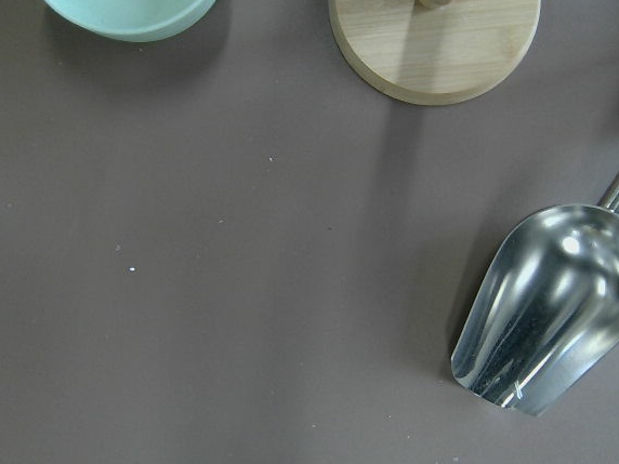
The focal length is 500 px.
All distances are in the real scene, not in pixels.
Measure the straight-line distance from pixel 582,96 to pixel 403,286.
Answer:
I'd say 187 mm.
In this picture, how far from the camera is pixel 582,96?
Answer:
It's roughly 356 mm from the lens.
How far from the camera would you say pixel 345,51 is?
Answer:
Depth: 353 mm.
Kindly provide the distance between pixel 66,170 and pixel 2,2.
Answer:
They're about 135 mm apart.
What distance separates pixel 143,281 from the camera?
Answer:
About 358 mm.
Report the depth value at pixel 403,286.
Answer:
Depth: 353 mm.
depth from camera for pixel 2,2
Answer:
Roughly 368 mm.
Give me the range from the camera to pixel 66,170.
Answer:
Looks like 362 mm.
